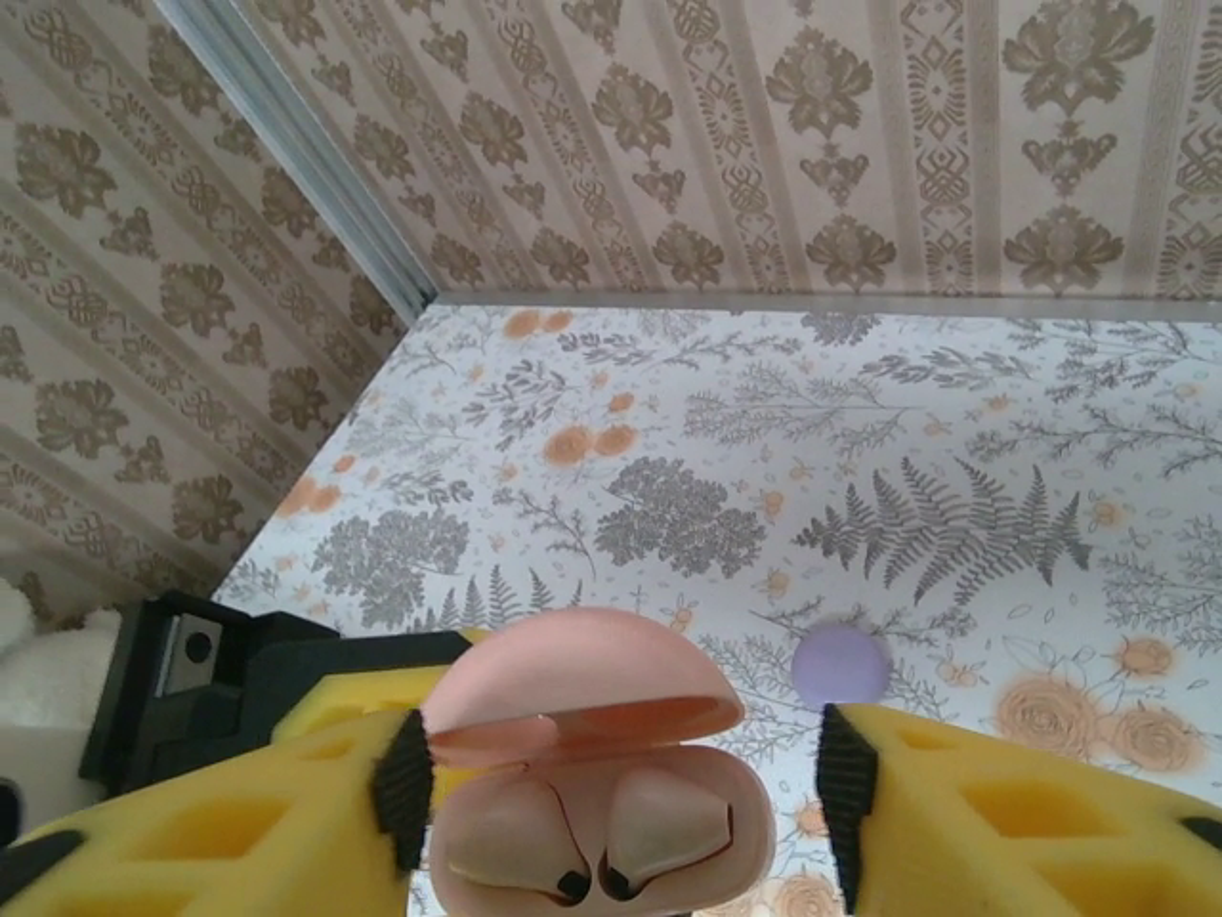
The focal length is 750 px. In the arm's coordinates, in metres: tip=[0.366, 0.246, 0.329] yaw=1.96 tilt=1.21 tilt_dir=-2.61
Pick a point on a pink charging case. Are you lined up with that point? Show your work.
Pink charging case: pixel (602, 812)
Where the gripper would land if lowered vertically: (655, 771)
Offset right in the picture ≈ -0.008 m
Offset up in the picture ≈ -0.004 m
Picture right, in the arm's axes = (cos(yaw), sin(yaw)) = (cos(1.96), sin(1.96)) = (-0.379, 0.925)
Picture up, in the arm's axes = (-sin(yaw), cos(yaw)) = (-0.925, -0.379)
Move = offset right × picture right + offset up × picture up = -0.008 × (-0.379, 0.925) + (-0.004) × (-0.925, -0.379) = (0.007, -0.006) m
Goal = tip + move = (0.366, 0.246) + (0.007, -0.006) = (0.373, 0.240) m
Length of the move = √(0.007² + (-0.006)²) = 0.009 m
Lined up (within 0.02 m)? 0.009 < 0.02, so yes
